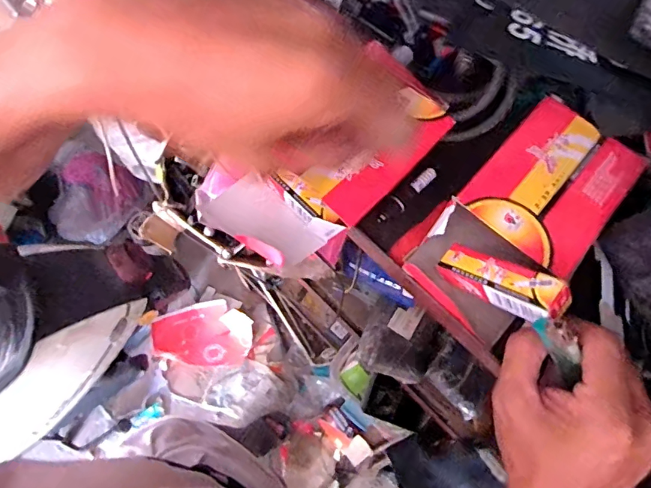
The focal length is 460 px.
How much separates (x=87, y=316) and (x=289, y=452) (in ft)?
2.497

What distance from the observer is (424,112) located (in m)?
0.347

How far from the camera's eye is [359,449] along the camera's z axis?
55.93 inches

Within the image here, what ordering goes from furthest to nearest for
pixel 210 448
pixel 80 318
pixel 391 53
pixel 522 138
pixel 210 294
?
1. pixel 210 294
2. pixel 80 318
3. pixel 210 448
4. pixel 391 53
5. pixel 522 138

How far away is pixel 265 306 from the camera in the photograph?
160.0 cm

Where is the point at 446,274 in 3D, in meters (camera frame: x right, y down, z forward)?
(0.089, 0.022, 0.336)

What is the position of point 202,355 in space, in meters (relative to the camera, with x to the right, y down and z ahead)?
(-0.405, 0.369, 1.513)

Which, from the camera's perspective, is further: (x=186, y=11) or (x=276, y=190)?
(x=276, y=190)

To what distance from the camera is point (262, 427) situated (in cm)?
145.7

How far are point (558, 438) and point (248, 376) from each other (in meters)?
1.340

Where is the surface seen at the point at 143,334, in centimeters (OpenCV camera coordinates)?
(-57.5, 28.7, 144.8)

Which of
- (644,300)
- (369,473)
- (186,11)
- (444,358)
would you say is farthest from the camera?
(369,473)

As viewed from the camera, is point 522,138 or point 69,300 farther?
point 69,300

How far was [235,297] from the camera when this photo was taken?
1632mm

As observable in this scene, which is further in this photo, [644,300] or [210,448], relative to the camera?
[210,448]

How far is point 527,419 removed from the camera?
0.283m

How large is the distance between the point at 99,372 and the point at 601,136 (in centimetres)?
112.0

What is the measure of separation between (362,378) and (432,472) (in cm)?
22.0

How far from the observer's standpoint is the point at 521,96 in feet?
1.251

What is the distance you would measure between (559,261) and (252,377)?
4.373ft

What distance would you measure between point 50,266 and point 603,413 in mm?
1115

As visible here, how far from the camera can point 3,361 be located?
0.844 m

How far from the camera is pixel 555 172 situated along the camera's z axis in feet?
1.087
